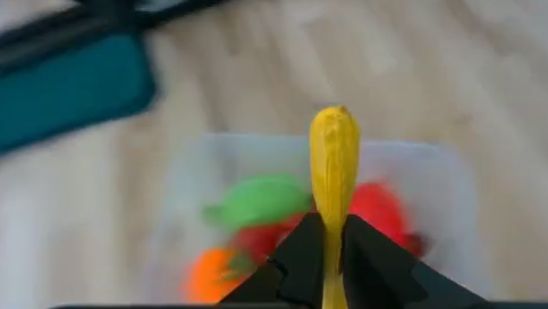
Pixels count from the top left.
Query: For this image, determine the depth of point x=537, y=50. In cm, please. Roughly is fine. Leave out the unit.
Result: 33
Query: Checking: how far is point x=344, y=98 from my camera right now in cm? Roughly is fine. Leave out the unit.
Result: 36
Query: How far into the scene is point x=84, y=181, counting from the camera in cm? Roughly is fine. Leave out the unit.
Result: 38
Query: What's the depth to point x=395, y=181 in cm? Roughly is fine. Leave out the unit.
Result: 31
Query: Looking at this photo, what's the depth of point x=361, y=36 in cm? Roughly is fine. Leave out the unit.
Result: 39
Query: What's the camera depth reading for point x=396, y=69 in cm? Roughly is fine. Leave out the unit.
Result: 36
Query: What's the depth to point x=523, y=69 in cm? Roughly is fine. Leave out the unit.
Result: 33
